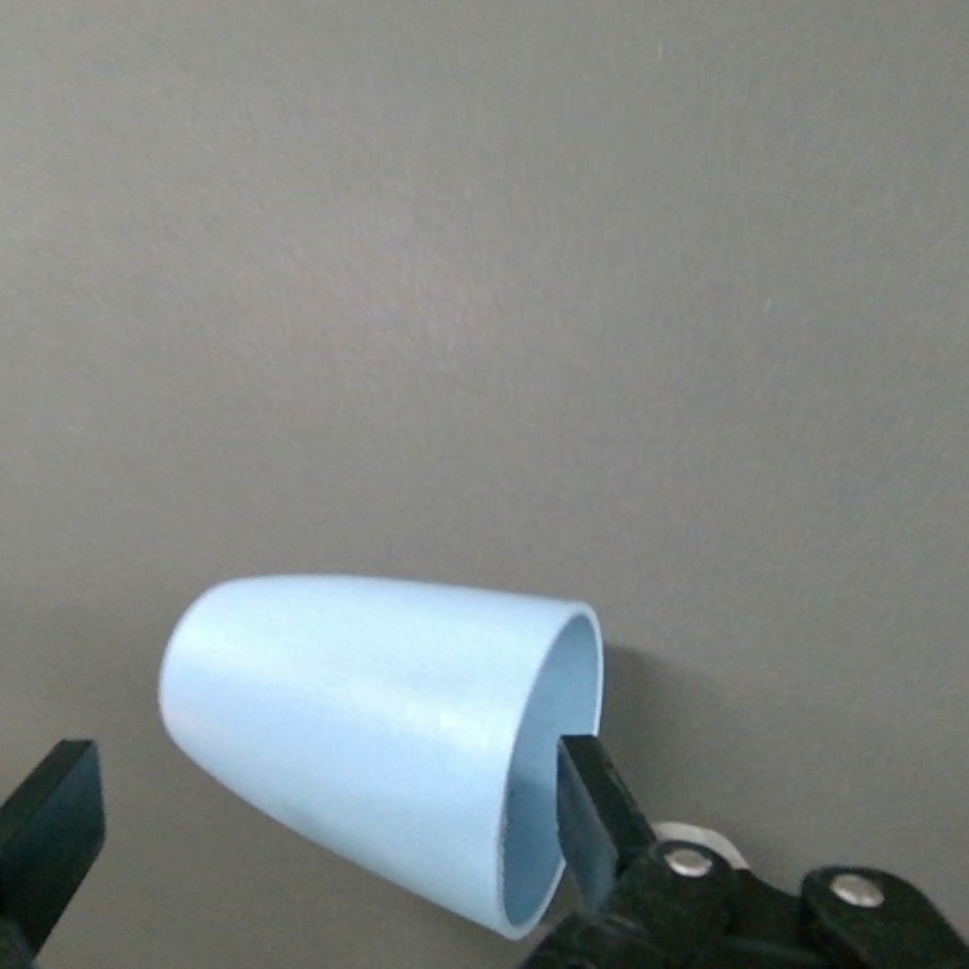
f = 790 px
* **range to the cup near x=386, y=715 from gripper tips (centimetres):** 2
